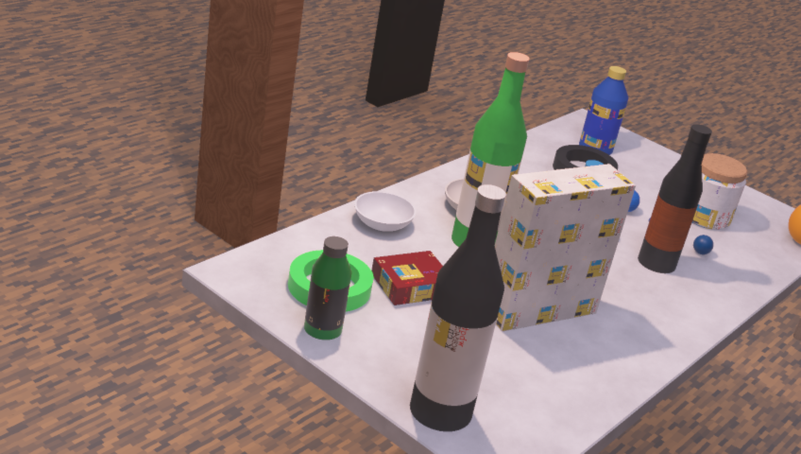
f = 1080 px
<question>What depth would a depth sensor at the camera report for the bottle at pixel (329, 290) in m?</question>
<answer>1.33</answer>
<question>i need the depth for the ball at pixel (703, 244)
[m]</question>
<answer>1.70</answer>
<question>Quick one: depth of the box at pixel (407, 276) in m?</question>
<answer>1.47</answer>
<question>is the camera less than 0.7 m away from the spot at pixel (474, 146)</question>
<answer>No.</answer>
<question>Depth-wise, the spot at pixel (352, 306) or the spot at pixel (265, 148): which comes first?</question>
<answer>spot at pixel (352, 306)</answer>
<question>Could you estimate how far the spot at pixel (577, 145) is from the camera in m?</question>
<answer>1.94</answer>
